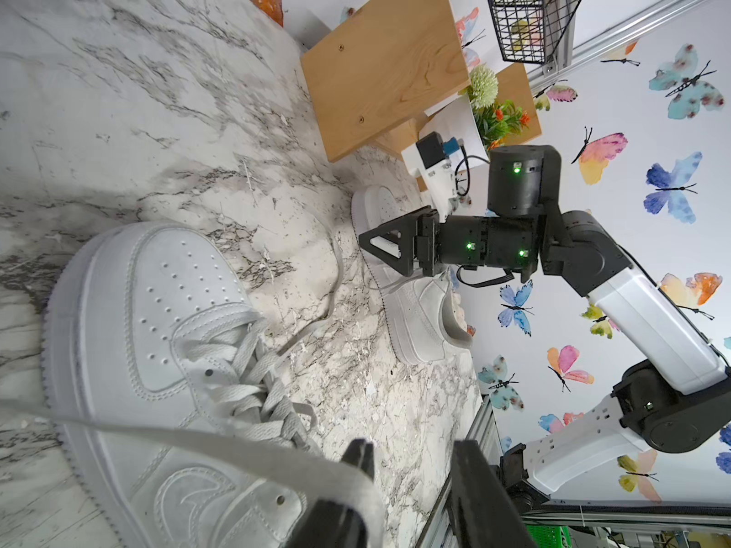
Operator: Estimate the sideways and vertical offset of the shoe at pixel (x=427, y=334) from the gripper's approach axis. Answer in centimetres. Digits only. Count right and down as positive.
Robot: [2.4, 18.8]
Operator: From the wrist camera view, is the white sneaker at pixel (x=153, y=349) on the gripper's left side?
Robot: Yes
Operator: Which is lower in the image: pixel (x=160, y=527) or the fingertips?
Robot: Pixel (x=160, y=527)
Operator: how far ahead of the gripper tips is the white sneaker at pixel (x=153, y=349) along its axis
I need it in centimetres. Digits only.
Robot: 7.6
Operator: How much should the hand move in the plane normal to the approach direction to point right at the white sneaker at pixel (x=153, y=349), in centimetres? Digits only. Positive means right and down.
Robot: [-14.6, 2.3]
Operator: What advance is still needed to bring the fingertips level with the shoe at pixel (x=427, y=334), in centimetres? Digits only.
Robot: 31.4
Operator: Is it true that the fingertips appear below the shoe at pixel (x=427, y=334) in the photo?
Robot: Yes
